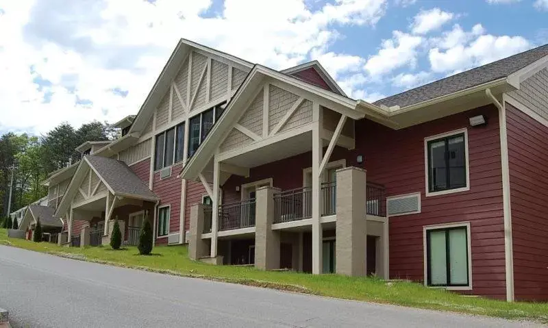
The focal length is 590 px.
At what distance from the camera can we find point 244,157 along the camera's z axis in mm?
22344

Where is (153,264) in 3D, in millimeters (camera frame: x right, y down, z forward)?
(-4064, 3404, 19984)

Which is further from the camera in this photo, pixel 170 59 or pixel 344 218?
pixel 170 59

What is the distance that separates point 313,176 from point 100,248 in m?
14.9

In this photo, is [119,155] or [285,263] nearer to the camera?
[285,263]

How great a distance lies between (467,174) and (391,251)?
332 cm

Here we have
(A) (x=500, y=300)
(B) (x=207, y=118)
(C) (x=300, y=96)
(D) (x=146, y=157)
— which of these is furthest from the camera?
(D) (x=146, y=157)

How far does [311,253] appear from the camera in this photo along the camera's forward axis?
67.9 feet

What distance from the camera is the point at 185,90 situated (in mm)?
31031

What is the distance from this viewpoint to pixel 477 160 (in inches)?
636

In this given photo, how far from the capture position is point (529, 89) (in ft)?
56.8

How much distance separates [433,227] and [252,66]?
12.3 m

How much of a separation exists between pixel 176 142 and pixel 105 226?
603 cm

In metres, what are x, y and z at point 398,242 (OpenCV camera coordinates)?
(3.72, 2.35, 17.67)

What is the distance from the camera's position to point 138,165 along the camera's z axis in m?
35.0

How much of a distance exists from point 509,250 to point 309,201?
22.3 ft

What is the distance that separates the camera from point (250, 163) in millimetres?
23438

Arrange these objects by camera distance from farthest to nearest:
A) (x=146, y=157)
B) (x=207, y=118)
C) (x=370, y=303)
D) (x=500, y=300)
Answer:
(x=146, y=157) → (x=207, y=118) → (x=500, y=300) → (x=370, y=303)

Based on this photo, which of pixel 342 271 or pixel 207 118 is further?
pixel 207 118

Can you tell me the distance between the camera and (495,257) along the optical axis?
49.9ft

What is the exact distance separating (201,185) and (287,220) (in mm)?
9121

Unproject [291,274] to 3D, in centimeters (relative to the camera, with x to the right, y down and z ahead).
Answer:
(51, 320, 1714)

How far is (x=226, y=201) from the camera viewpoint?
1008 inches
